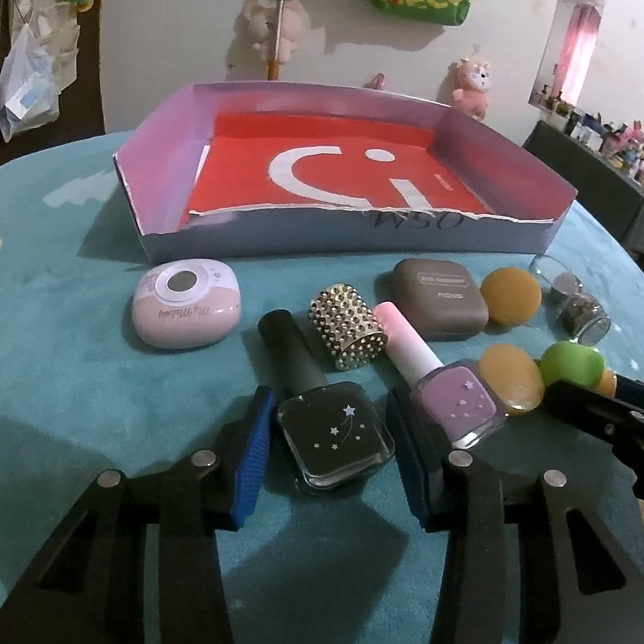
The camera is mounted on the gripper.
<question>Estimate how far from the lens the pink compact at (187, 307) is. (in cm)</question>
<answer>12.5 cm</answer>
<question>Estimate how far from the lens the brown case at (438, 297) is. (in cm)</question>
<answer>15.7 cm</answer>
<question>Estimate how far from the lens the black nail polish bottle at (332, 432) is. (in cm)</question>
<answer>10.1 cm</answer>
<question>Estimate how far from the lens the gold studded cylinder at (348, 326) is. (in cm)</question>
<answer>13.4 cm</answer>
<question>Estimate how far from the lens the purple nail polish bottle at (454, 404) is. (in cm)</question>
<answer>11.6 cm</answer>
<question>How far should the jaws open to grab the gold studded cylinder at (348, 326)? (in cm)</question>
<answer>2.4 cm</answer>
